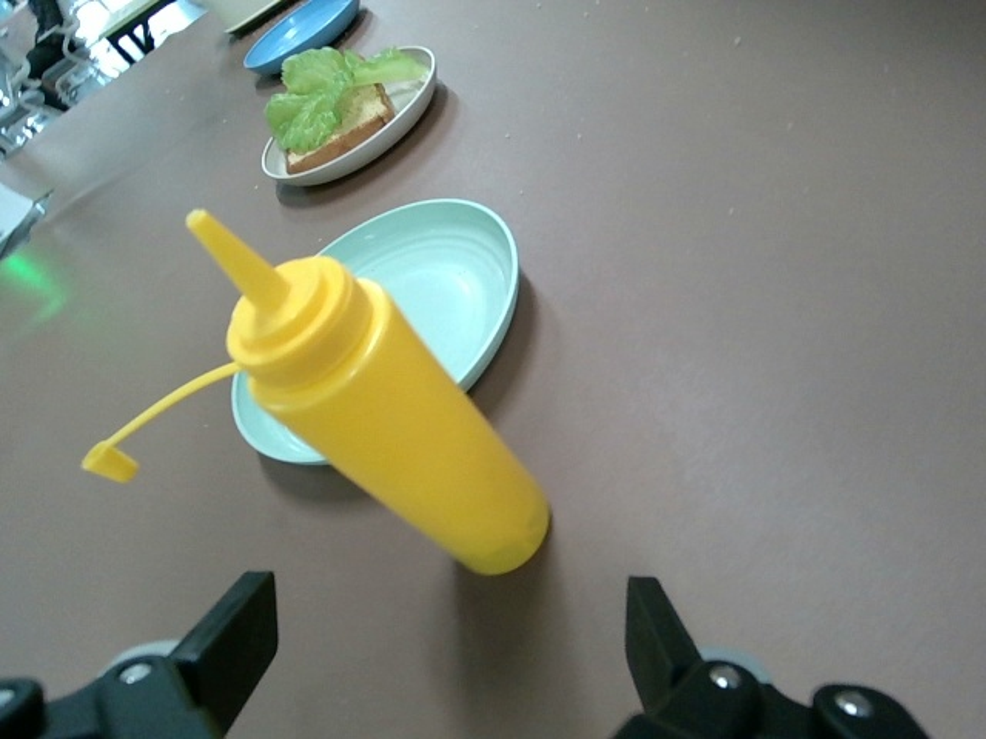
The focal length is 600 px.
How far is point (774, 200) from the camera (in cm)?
30.7
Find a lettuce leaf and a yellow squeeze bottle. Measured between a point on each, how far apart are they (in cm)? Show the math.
Lettuce leaf: pixel (302, 114), depth ~ 57.9 cm
Yellow squeeze bottle: pixel (341, 368), depth ~ 15.0 cm
Difference across the image ~ 29.2 cm
Depth difference = 57.9 - 15.0 = 42.9 cm
Straight-line distance = sqrt(difference across the image**2 + depth difference**2) = sqrt(29.2**2 + 42.9**2) = 51.9 cm
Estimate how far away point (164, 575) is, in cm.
33.8
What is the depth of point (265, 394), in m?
0.153
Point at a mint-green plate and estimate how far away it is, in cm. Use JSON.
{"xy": [442, 254], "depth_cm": 39.2}
